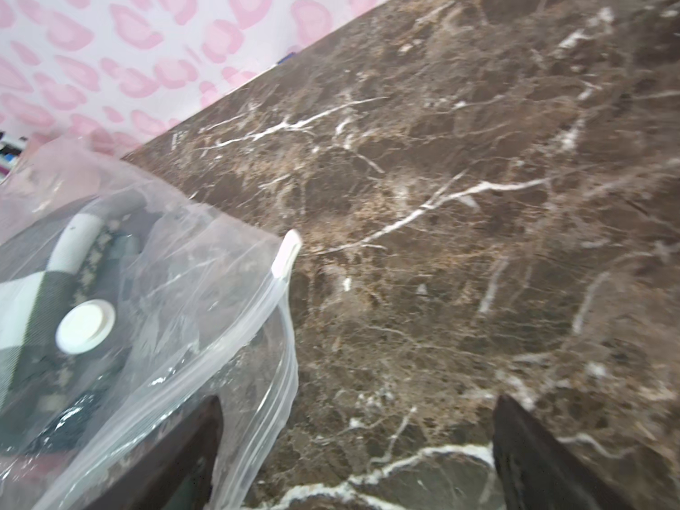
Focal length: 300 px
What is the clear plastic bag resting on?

It is resting on a dark brown surface with white marble-like veins.

hmm, the round white valve cap seen at (84, 326)... left of my hand or right?

left

Would the round white valve cap seen at (84, 326) remain out ahead of the end effector after it moves 30 cm forward?

No

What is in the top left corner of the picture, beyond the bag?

It is something white or pale pink with a pattern of pink spots, like an animal print.

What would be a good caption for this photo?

A clear plastic zip bag with items inside lies on a brown marble-patterned surface.

